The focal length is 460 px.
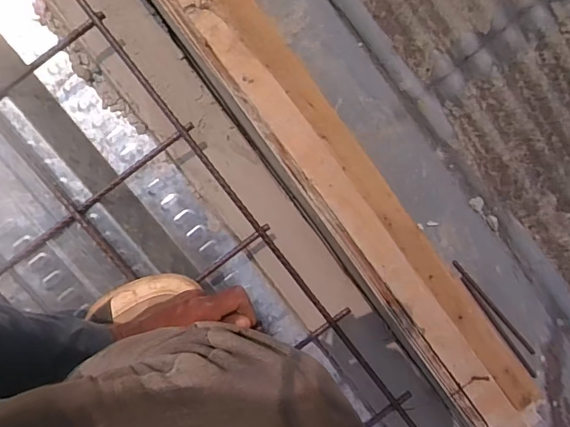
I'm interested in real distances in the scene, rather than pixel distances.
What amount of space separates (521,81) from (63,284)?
0.954 metres

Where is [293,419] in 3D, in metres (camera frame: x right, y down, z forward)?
(0.003, 0.082, 0.178)

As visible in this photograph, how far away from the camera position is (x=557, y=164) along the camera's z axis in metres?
0.977

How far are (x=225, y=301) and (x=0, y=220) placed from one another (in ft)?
0.953

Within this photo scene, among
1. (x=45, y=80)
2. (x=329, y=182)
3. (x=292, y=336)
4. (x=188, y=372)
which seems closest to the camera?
(x=188, y=372)

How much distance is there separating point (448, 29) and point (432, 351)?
700mm

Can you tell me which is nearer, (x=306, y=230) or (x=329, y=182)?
(x=329, y=182)

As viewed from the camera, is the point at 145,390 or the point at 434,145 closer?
the point at 145,390

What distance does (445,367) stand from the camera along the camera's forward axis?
1.743ft

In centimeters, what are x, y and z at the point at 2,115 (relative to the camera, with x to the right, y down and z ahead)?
(-31.4, -10.9, 50.0)

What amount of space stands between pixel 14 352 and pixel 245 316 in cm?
21.0

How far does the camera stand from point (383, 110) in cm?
91.5

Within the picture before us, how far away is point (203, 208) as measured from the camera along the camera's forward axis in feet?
1.959

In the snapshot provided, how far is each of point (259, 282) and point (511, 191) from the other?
0.646 meters

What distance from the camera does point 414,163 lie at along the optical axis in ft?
3.008

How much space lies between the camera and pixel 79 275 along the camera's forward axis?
21.10 inches

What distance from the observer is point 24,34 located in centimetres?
55.0

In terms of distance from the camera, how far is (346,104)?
894 mm

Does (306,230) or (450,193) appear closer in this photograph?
(306,230)

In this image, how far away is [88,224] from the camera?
0.516 m

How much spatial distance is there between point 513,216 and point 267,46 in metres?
0.642

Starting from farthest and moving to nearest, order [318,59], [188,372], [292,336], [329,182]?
[318,59] → [292,336] → [329,182] → [188,372]

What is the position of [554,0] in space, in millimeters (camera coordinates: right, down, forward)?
(564, -446, 989)
